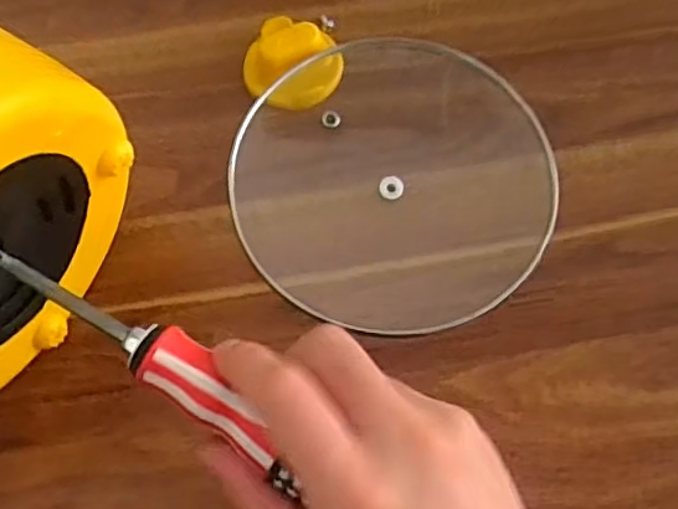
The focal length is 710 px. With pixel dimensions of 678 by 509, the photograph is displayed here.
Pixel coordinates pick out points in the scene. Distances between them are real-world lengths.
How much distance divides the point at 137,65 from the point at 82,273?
0.14 meters

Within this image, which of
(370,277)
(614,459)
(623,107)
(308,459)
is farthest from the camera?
(623,107)

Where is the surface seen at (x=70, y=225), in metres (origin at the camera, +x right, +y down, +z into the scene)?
(-0.118, -0.013, 0.312)

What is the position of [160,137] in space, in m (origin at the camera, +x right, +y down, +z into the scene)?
(-0.098, -0.064, 0.390)

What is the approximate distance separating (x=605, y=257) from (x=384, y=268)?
0.364 feet

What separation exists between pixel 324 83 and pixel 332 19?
0.05m

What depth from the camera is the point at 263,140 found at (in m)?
0.38

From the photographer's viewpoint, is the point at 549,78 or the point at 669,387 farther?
the point at 549,78

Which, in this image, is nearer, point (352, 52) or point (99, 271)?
point (99, 271)

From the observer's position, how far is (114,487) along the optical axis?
320 mm

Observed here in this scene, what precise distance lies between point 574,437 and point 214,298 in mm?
182

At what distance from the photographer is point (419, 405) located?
9.54 inches

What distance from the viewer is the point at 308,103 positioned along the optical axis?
38.3cm

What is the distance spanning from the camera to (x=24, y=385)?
33.5 centimetres

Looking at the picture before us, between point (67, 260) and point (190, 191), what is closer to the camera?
point (67, 260)

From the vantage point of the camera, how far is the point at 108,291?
35.3 cm

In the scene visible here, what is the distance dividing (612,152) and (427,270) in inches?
4.79

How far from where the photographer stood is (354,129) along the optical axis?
15.16 inches

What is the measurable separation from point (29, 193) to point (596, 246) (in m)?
0.26

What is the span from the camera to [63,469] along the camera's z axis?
323 mm

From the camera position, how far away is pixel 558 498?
12.21 inches

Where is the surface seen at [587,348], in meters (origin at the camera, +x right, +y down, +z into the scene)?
(0.118, 0.044, 0.337)

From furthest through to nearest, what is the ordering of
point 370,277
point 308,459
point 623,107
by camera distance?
point 623,107 → point 370,277 → point 308,459
